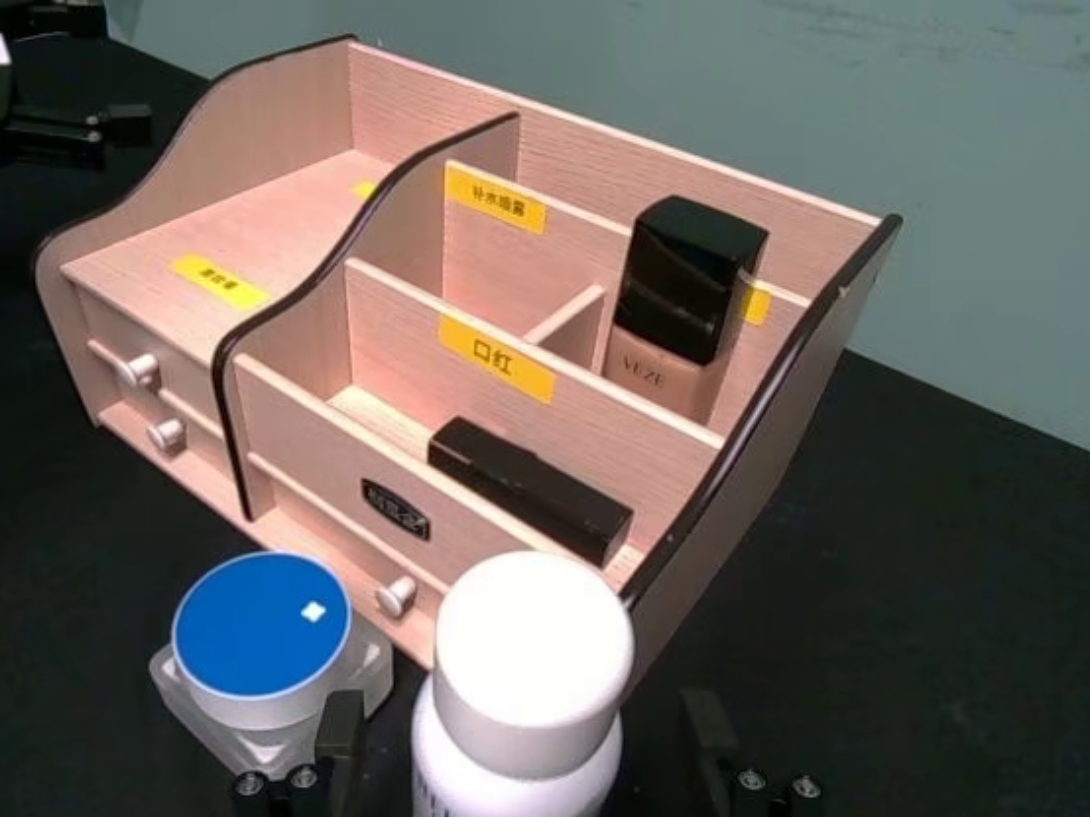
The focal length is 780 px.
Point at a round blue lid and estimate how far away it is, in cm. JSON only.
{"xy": [264, 619], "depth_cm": 23.7}
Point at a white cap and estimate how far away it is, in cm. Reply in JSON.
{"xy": [536, 636], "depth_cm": 13.9}
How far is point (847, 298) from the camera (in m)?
0.249
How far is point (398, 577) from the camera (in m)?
0.290
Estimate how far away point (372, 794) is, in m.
0.256
